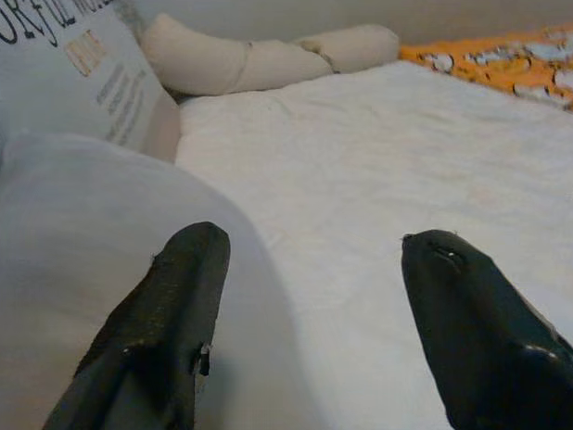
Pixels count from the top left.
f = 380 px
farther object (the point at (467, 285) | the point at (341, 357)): The point at (341, 357).
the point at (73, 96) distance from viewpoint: 41.1 centimetres.
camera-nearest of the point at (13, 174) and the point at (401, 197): The point at (13, 174).
